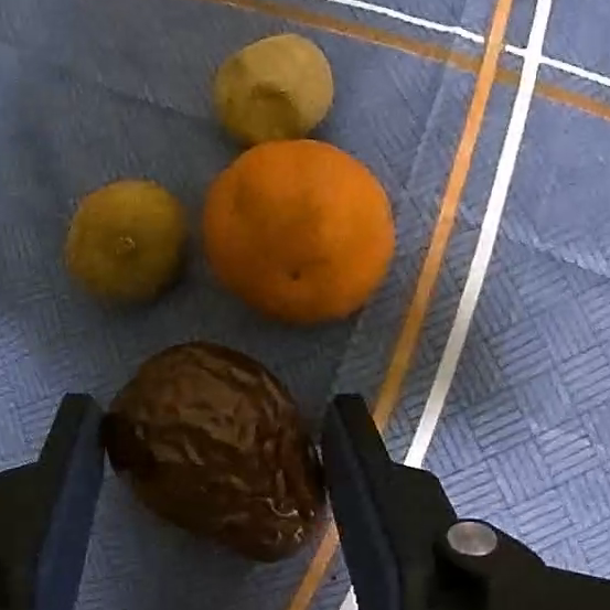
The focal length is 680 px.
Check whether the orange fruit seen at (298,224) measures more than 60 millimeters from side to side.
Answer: no
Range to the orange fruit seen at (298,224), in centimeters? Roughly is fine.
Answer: 12 centimeters
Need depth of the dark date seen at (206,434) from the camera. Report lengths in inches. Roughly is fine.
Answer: 4 inches
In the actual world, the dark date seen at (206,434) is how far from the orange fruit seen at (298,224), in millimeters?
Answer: 39 millimeters
